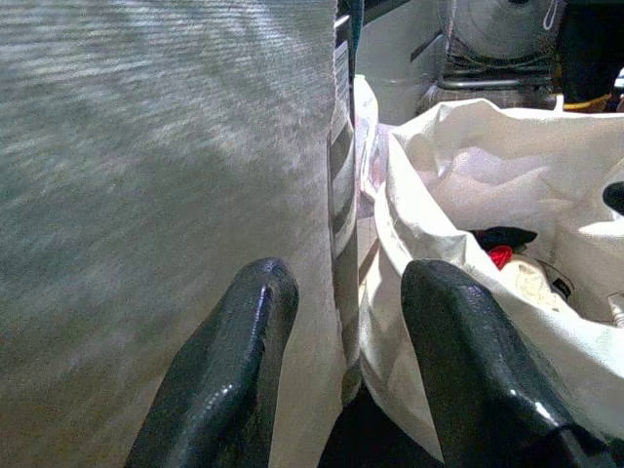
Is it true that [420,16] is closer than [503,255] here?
No

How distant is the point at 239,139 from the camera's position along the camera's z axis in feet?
0.473

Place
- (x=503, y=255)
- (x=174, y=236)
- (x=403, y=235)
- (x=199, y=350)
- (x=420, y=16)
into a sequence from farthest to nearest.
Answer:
(x=420, y=16) > (x=503, y=255) > (x=403, y=235) > (x=174, y=236) > (x=199, y=350)

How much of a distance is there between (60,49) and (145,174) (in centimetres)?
3.5

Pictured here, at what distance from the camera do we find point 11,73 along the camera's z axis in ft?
0.255

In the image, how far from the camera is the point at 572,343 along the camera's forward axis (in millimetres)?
250

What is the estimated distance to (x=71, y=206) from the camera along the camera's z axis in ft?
0.306

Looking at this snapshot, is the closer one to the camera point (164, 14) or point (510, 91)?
point (164, 14)

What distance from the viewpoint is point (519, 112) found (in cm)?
47.6

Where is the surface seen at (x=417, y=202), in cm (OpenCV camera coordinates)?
(9.8, -3.4, 37.2)

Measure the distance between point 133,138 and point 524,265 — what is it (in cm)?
59.7

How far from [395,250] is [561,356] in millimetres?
154

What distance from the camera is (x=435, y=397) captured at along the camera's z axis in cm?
8.4

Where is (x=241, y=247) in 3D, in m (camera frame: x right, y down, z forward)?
(-0.029, 0.004, 0.159)

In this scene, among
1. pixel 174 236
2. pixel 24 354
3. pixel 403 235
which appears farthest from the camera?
pixel 403 235

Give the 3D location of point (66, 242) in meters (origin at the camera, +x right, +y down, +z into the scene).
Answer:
(-0.059, 0.001, 0.094)

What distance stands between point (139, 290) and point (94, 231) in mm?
25

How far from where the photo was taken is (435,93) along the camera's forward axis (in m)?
1.257

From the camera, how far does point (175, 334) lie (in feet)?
0.443

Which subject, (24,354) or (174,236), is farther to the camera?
(174,236)

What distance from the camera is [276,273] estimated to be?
8.9 cm

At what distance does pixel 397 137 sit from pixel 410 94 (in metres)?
0.805

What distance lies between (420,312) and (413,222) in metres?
0.268
